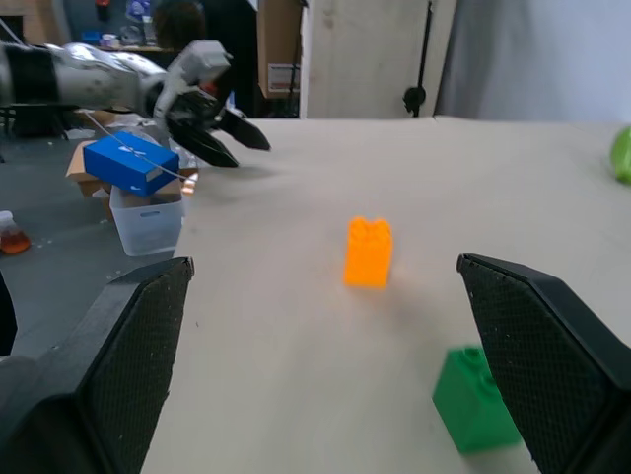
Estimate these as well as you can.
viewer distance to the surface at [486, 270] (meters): 0.09
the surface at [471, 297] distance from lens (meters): 0.10
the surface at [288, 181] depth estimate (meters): 0.45
